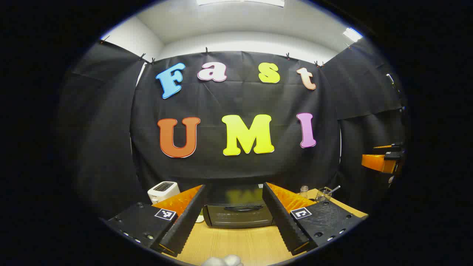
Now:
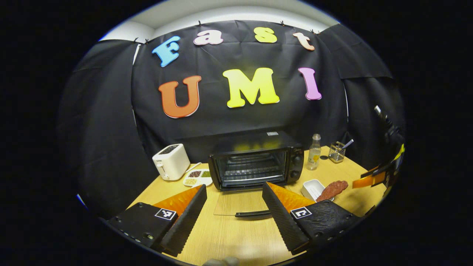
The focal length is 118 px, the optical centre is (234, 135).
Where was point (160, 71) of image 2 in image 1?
[161, 103]
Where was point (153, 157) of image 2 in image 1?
[149, 191]
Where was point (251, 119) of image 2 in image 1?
[244, 167]
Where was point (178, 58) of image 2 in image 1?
[180, 91]
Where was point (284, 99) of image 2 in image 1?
[278, 149]
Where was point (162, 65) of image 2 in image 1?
[164, 96]
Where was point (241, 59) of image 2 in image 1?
[241, 102]
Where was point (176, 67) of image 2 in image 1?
[176, 102]
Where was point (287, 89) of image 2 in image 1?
[283, 137]
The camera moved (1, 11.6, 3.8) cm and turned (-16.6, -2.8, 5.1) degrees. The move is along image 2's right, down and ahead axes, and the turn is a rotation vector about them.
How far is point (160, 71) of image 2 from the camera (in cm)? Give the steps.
In image 1: (161, 103)
Lens distortion: too large to triangulate
Estimated depth ≈ 60.6 cm
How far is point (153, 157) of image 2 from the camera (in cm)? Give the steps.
In image 1: (149, 191)
Lens distortion: too large to triangulate
Estimated depth ≈ 46.0 cm
